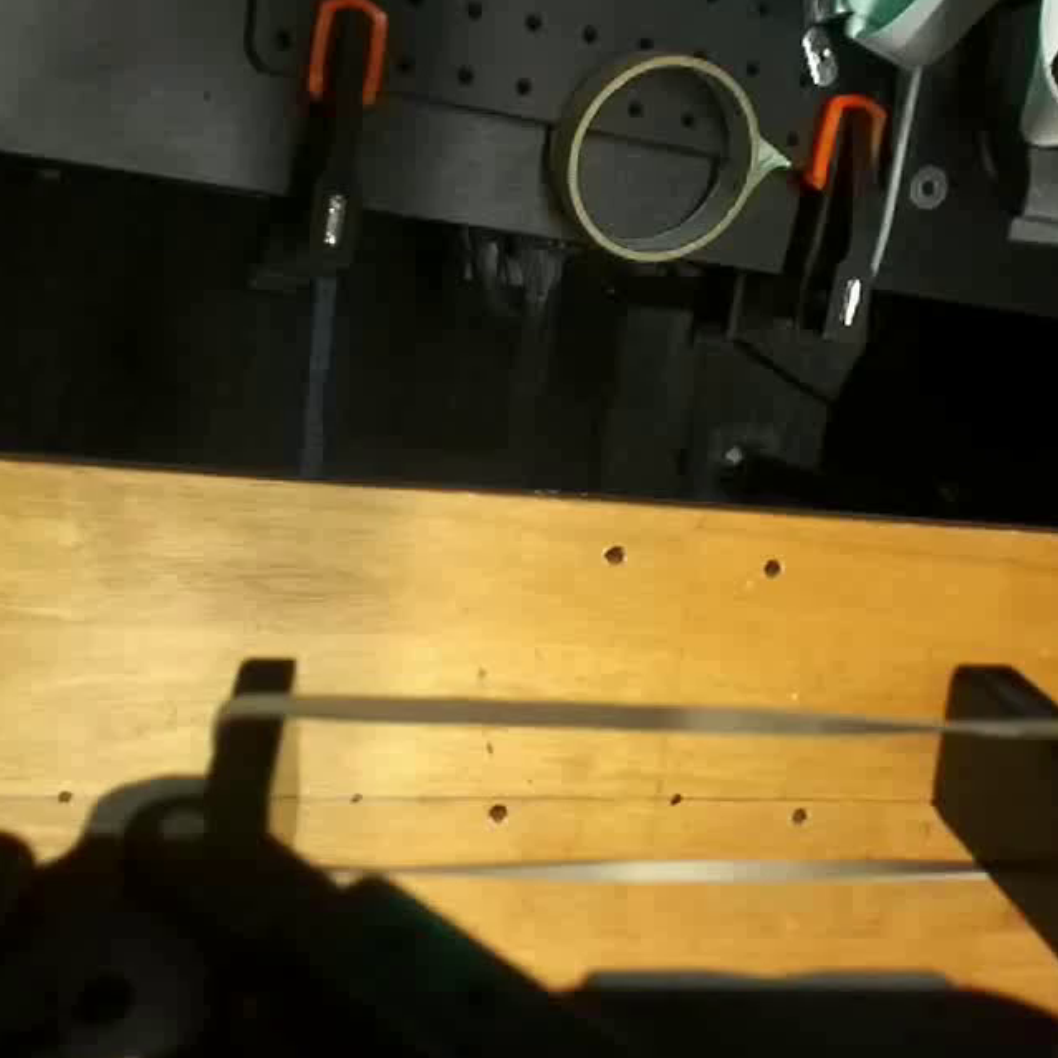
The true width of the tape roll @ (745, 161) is 0.091 m.
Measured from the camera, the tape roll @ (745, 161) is 0.534 m away.
